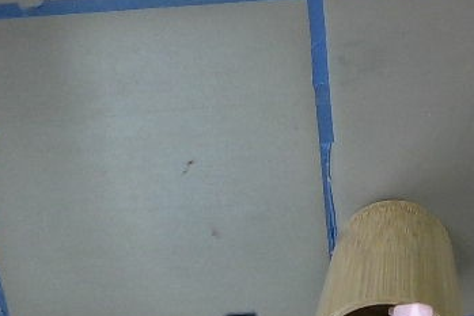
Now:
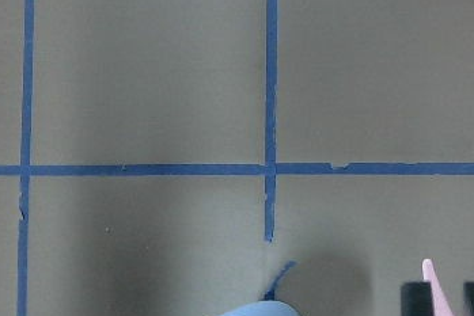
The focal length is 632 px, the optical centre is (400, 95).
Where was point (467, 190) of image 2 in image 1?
[203, 25]
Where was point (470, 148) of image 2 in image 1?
out of view
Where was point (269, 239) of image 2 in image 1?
out of view
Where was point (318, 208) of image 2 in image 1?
[11, 63]
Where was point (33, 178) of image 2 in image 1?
out of view
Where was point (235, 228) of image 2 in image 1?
out of view
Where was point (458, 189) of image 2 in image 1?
[191, 24]
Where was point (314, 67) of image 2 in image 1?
out of view
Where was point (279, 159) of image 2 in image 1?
out of view
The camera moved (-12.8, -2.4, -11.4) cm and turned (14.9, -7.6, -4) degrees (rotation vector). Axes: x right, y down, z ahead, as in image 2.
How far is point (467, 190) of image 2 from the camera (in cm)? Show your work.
In image 1: (203, 25)
Lens distortion: small
Corrected for the turn = (203, 25) rotated by (-14.9, 7.6, 4) degrees = (291, 180)
Disparity in x = 291 - 467 = -176 px
Pixels from centre = 291 - 400 = -109 px
Depth = (focal length * move right - pixels from centre * move ahead) / disparity = (632 * (-12.8) - (-109) * (-11.4)) / (-176) = (-8089.6 - 1242.6) / (-176) = -9332.2 / (-176) = 53.0 cm
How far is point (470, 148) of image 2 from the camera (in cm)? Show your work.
In image 1: out of view, so can't triangulate
Estimated depth: about 53.2 cm
